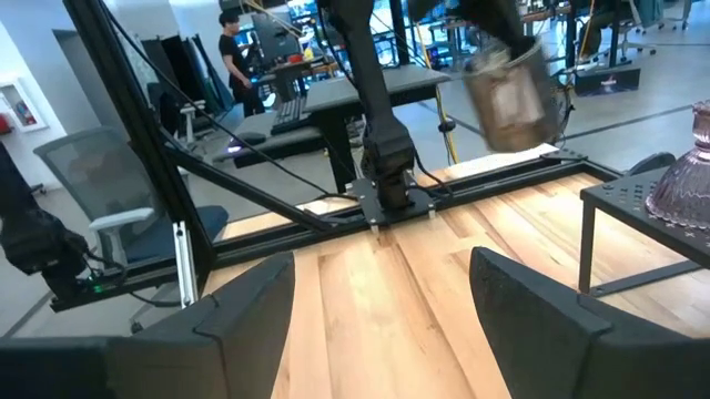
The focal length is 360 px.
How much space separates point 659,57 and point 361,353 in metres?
5.801

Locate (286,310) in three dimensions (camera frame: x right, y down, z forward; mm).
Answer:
(-17, 28, 93)

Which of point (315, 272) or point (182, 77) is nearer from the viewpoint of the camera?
point (315, 272)

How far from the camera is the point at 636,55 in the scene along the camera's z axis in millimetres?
4512

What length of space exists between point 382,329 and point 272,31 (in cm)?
400.7

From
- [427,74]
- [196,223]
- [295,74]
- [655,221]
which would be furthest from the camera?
[295,74]

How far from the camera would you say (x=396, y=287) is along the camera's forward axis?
506 mm

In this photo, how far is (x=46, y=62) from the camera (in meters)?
3.966

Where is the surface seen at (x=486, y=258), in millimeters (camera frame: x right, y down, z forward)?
(36, 15, 96)

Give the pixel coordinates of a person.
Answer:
[236, 50]

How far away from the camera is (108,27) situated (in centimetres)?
48.3

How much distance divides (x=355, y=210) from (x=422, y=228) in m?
0.144

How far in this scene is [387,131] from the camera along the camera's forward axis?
0.601 meters

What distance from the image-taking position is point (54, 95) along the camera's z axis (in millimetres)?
4007

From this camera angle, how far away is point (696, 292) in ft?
1.291

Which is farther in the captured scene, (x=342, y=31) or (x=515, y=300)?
(x=342, y=31)

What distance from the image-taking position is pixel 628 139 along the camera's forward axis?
2658mm

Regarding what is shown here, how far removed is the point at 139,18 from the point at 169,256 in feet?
17.573
